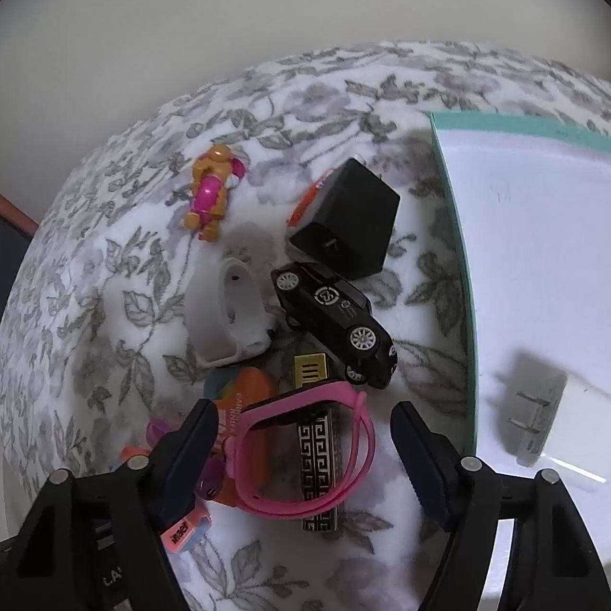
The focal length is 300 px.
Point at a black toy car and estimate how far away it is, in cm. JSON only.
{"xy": [324, 305], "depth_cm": 12.3}
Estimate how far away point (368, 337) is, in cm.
11.1
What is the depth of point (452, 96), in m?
0.177
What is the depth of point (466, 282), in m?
0.107
